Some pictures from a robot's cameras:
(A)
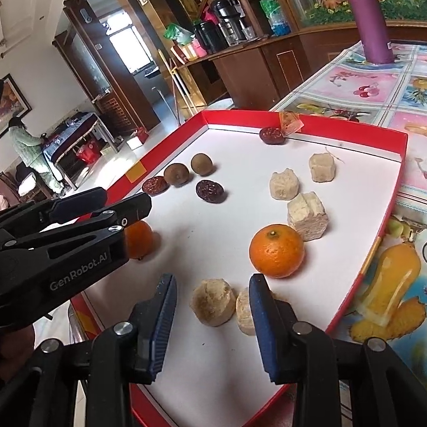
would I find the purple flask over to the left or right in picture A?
right
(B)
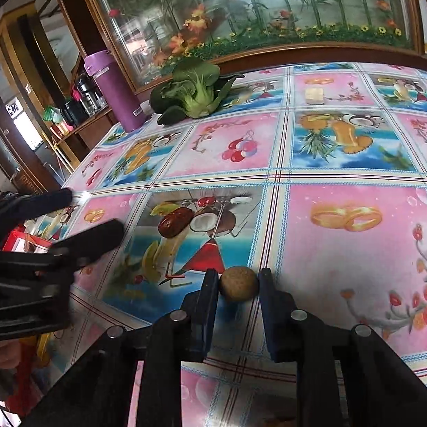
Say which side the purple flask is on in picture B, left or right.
left
